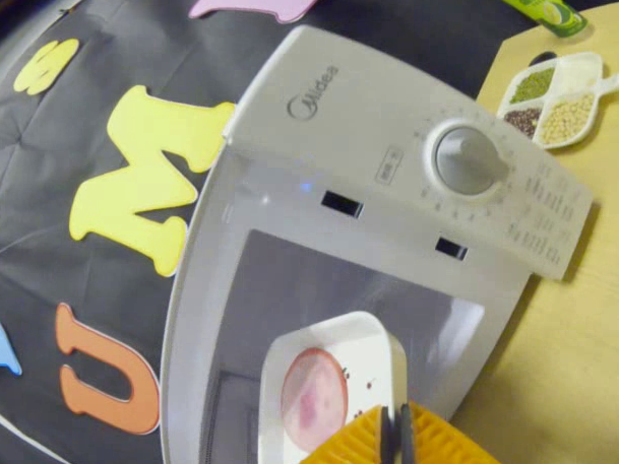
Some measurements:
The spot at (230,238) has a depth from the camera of 0.181 metres.
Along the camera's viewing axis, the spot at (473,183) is 0.159 metres out.
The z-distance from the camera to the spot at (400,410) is 0.120 metres.
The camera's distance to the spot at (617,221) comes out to 0.158 metres.
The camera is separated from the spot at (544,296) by 0.204 metres.
